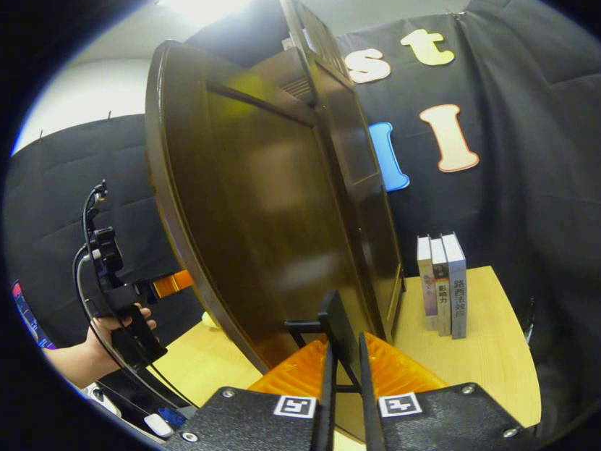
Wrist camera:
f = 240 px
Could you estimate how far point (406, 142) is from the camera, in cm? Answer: about 71.6 cm
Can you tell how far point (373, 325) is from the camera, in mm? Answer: about 313 mm
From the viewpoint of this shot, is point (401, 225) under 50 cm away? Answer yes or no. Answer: no
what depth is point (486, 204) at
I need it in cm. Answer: about 62.0 cm
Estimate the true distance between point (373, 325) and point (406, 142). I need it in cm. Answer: about 70.8 cm
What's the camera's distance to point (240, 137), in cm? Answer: about 13.5 cm
